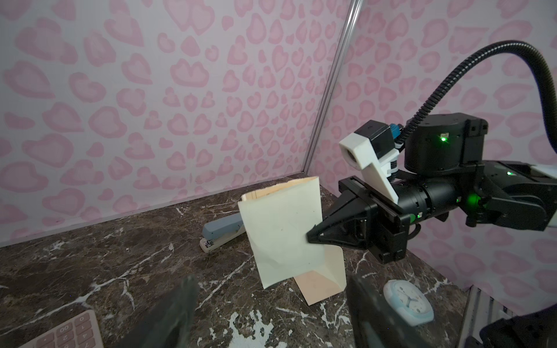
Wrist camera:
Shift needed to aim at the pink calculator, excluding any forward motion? 31.8 centimetres to the left and 27.7 centimetres down.
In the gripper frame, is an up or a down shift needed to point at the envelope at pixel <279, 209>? Down.
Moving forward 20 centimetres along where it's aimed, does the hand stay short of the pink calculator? no
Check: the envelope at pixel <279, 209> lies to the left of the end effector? no
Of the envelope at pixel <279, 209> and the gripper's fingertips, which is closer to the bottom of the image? The gripper's fingertips.
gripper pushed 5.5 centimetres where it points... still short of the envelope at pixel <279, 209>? yes
